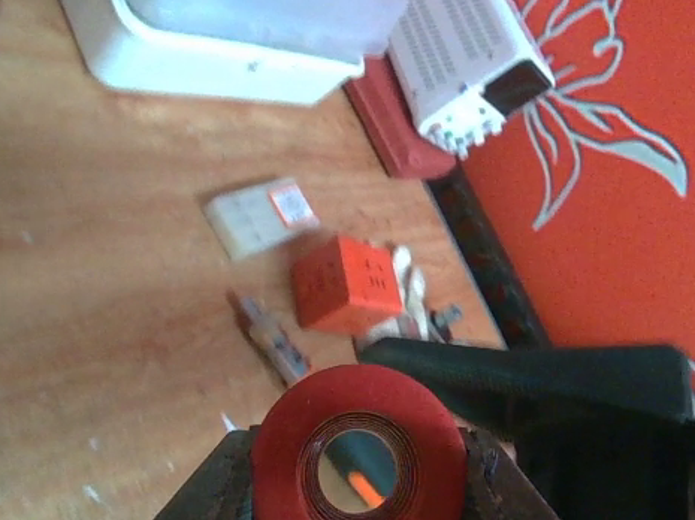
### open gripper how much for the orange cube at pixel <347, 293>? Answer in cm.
The orange cube at pixel <347, 293>: about 8.2cm.

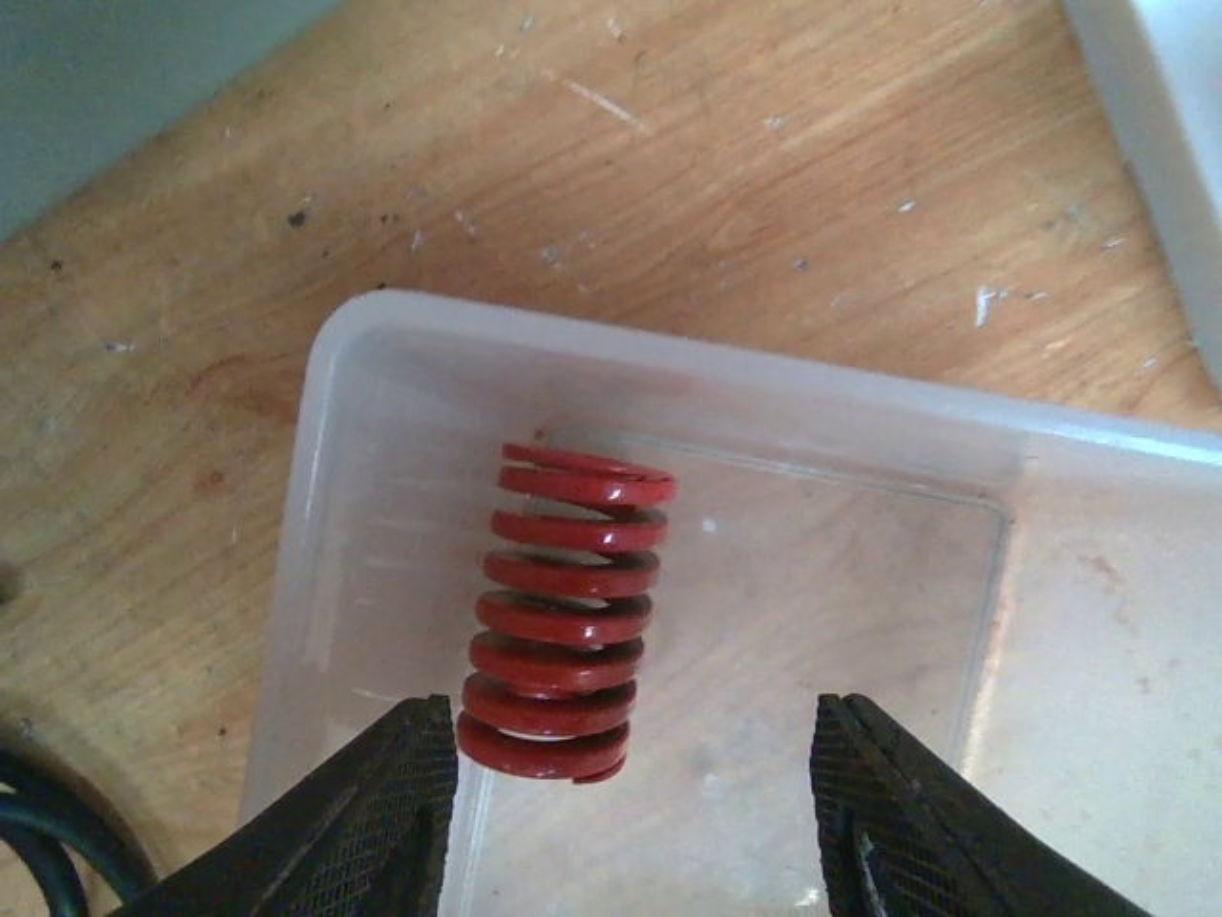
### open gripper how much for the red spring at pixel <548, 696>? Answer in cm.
The red spring at pixel <548, 696>: about 2.6cm.

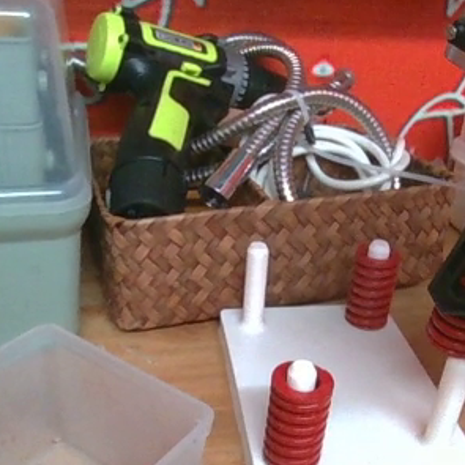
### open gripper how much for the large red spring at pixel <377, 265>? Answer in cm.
The large red spring at pixel <377, 265>: about 2.9cm.

